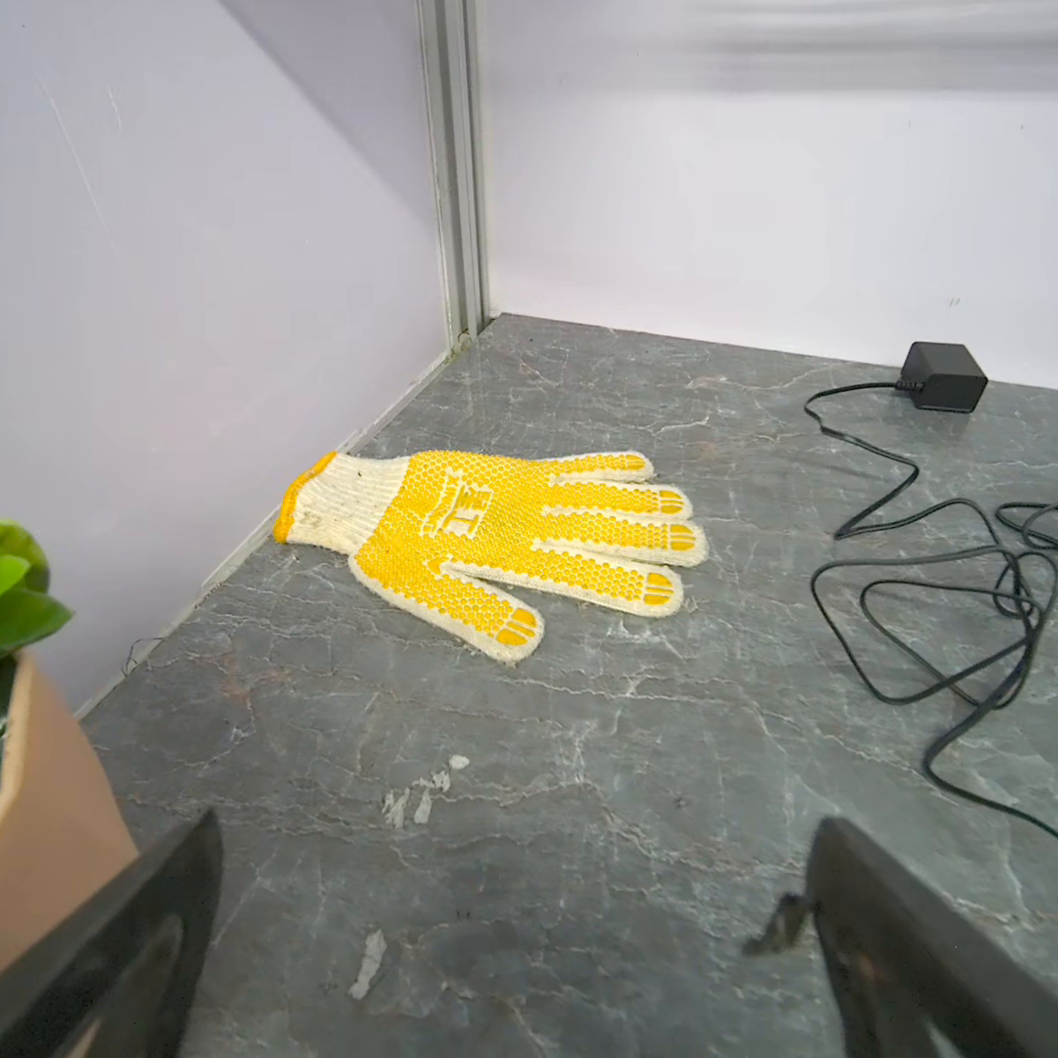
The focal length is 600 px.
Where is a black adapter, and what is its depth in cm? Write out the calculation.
Location: (942, 380)
Opposite edges: (939, 410), (945, 343)
Span in the image = sqrt((945 - 939)^2 + (410 - 343)^2) = 67 px
Real span ≈ 4.9 cm
Depth = focal length * real span / span in the image = 600 * 4.9 / 67 = 43.9 cm
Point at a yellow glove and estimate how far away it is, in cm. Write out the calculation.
Location: (437, 519)
Opposite edges: (350, 556), (703, 558)
Span in the image = sqrt((703 - 350)^2 + (558 - 556)^2) = 353 px
Real span ≈ 18.7 cm
Depth = focal length * real span / span in the image = 600 * 18.7 / 353 = 31.8 cm
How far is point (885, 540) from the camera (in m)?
0.32
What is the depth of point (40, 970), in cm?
6.4
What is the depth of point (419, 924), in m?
0.20
